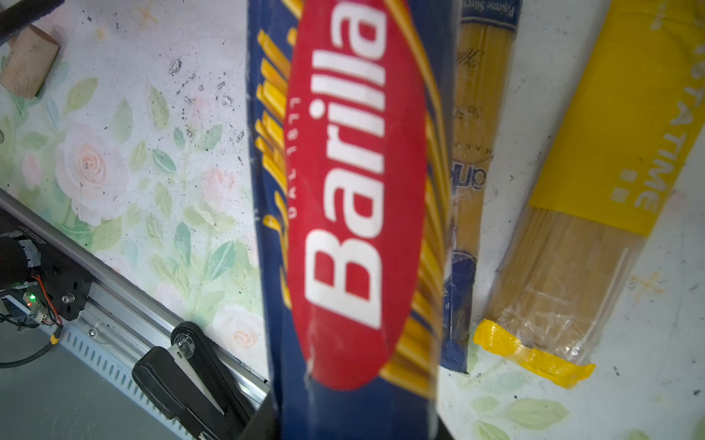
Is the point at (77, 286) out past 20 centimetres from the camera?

yes

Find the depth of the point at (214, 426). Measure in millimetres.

262

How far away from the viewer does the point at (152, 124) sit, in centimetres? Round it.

28

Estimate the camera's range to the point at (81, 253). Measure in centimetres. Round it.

32

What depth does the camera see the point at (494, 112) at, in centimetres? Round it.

19

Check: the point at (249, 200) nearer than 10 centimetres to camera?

no

